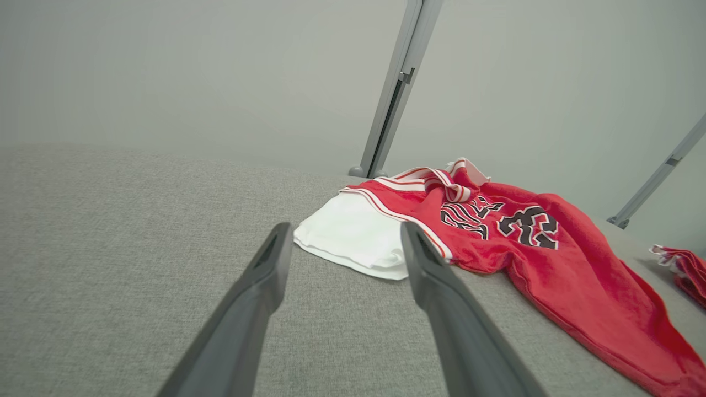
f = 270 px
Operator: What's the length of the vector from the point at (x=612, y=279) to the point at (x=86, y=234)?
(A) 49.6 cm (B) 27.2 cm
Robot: A
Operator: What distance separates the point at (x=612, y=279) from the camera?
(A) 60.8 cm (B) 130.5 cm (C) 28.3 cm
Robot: C
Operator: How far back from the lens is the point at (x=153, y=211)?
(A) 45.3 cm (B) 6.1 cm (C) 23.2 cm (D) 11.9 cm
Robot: C
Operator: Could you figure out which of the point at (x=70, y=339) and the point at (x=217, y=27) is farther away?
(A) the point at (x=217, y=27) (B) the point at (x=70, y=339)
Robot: A
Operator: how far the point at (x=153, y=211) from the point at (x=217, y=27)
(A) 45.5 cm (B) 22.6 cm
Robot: A
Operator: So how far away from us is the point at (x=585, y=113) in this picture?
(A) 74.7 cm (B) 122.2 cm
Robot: A
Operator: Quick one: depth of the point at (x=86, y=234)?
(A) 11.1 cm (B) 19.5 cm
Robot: B
